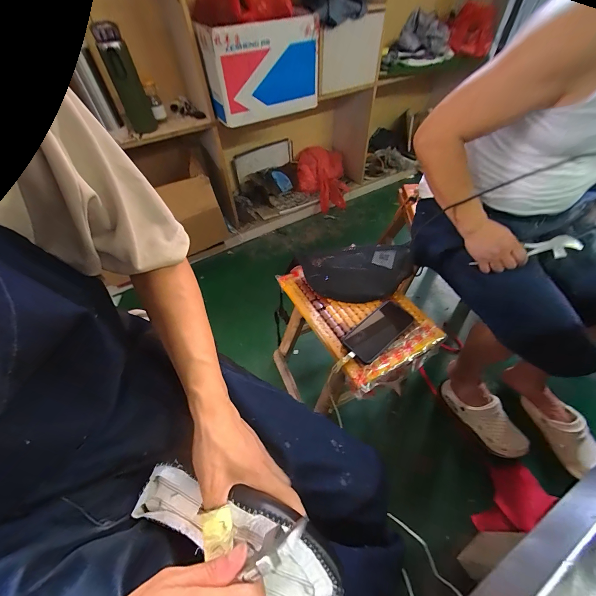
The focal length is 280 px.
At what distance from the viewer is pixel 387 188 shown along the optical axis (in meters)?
1.72

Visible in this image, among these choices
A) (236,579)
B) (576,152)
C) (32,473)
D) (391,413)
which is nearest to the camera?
(236,579)

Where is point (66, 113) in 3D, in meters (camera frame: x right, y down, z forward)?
(-0.192, -0.153, 0.234)

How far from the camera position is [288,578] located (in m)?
0.27

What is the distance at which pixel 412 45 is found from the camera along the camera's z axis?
4.261 ft

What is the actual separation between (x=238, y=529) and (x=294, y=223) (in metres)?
1.46

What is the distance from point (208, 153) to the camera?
1290 mm

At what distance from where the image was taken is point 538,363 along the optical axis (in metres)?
0.64

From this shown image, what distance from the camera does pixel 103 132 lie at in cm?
28.2

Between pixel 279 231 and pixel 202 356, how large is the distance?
4.247 ft

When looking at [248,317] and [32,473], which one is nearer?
[32,473]

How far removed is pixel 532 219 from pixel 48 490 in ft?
3.28

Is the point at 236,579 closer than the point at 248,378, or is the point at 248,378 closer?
the point at 236,579

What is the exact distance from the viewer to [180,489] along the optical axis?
0.32m

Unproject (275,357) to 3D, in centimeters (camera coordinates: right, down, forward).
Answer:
(-8.3, 21.6, 102.6)

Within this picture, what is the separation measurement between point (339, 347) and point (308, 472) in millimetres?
275

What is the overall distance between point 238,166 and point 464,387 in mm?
1471

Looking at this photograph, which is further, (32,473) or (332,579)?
(32,473)

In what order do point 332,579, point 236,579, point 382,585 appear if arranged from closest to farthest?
point 236,579 < point 332,579 < point 382,585

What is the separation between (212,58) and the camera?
2.825 feet

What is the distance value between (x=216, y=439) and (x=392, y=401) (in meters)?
0.86

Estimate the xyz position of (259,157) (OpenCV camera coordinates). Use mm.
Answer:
(-221, -801, 1609)

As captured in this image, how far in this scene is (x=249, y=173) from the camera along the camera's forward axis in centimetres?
153.8
